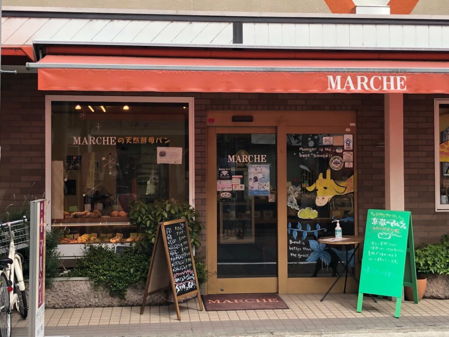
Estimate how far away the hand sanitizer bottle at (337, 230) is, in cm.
693.8
